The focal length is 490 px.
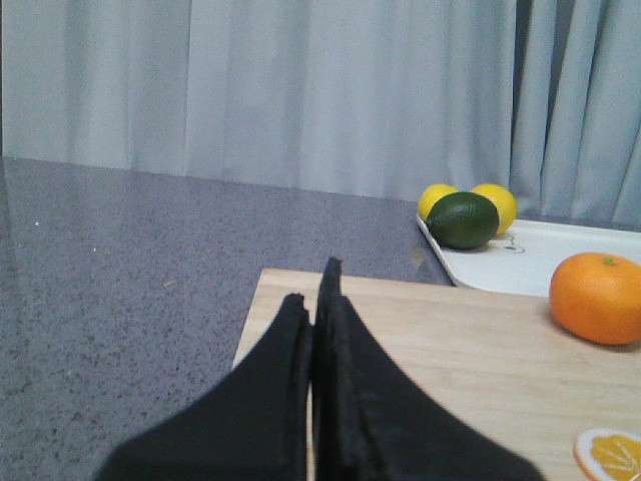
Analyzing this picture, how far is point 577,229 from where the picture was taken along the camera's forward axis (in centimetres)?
69.5

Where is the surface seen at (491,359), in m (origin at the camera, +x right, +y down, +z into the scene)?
(0.112, 0.093, 0.327)

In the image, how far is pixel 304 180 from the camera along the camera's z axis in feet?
2.623

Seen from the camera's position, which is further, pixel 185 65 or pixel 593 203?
pixel 593 203

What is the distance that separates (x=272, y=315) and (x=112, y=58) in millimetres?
568

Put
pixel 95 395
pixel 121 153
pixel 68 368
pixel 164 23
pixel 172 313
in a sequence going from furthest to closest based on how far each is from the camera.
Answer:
1. pixel 121 153
2. pixel 164 23
3. pixel 172 313
4. pixel 68 368
5. pixel 95 395

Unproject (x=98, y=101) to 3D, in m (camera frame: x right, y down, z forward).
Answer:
(-0.342, -0.179, 0.759)

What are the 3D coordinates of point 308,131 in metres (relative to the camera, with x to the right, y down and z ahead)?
(-0.019, -0.136, 0.772)

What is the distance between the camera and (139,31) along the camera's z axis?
72.7 centimetres

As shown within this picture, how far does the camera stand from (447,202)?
569 millimetres

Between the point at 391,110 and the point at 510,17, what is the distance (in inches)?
8.18

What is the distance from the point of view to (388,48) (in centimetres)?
73.0

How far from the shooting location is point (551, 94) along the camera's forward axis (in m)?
0.760

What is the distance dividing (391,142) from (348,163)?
0.076 metres

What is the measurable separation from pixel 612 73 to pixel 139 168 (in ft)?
2.436

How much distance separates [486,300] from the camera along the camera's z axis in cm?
41.8

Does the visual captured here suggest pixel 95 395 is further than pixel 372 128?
No

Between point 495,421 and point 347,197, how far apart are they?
1.788 feet

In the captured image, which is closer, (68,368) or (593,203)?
(68,368)

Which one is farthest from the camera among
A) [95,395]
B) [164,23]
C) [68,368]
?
[164,23]

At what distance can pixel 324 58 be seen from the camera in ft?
2.421

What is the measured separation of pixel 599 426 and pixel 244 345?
206mm

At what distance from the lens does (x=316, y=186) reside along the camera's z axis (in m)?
0.803
